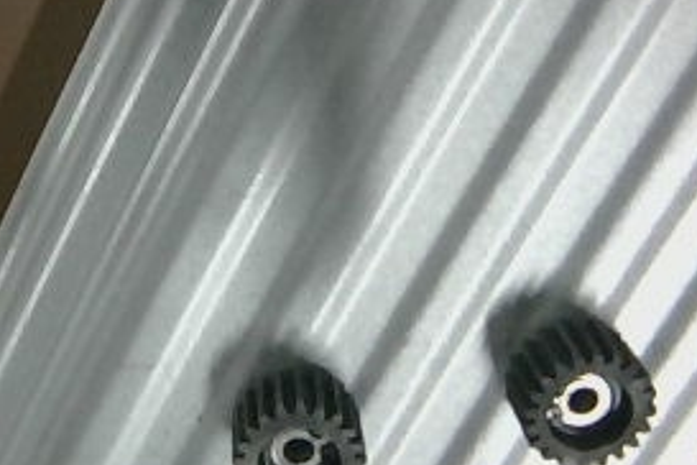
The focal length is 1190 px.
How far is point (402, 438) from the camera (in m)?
0.20
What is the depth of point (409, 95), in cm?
18.3
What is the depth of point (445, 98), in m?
0.18
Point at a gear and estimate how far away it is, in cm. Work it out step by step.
Pixel: (297, 422)
Edges: (233, 440), (363, 440)
Apparent span = 363 − 233 = 130 px
Physical span ≈ 2.1 cm
Distance = focal length × physical span / apparent span = 1190 × 2.1 / 130 = 19.2 cm
